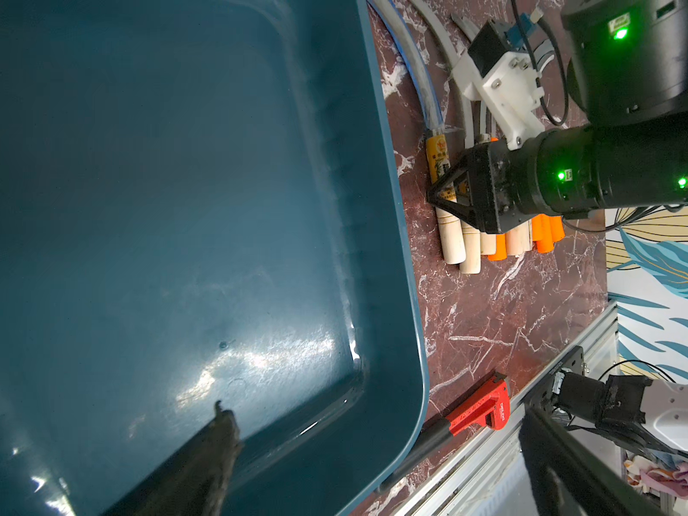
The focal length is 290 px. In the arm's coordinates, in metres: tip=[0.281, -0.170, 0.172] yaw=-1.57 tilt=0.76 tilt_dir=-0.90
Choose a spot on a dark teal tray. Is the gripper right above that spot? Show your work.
Dark teal tray: at (189, 260)
Where the gripper would land: (259, 325)
Offset right in the image ≈ -0.043 m
Offset up in the image ≈ 0.046 m
Image right, in the arm's axes = (cos(yaw), sin(yaw)) = (cos(-1.57), sin(-1.57)) = (0.001, -1.000)
Image up, in the arm's axes = (-sin(yaw), cos(yaw)) = (1.000, 0.001)
Move = offset right × image right + offset up × image up = -0.043 × (0.001, -1.000) + 0.046 × (1.000, 0.001) = (0.046, 0.043) m
Goal = tip + move = (0.281, -0.170) + (0.046, 0.043) = (0.327, -0.127) m
Length of the move = √(0.046² + 0.043²) = 0.063 m
Lined up (within 0.02 m)? 0.063 ≥ 0.02, so no
